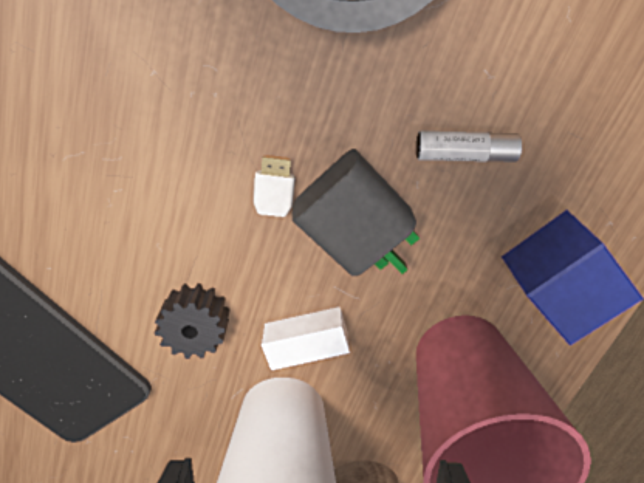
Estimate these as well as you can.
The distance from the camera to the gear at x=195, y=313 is 28.6 centimetres.
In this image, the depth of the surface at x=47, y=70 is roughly 24.9 centimetres.
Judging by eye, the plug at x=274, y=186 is 26.7 centimetres from the camera.
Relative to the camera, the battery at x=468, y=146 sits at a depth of 25.1 centimetres.
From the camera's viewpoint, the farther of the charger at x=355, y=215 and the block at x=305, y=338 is the block.
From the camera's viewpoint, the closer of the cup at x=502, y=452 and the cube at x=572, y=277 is the cube.
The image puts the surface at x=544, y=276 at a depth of 25.7 centimetres.
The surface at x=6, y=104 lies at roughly 25.6 centimetres from the camera.
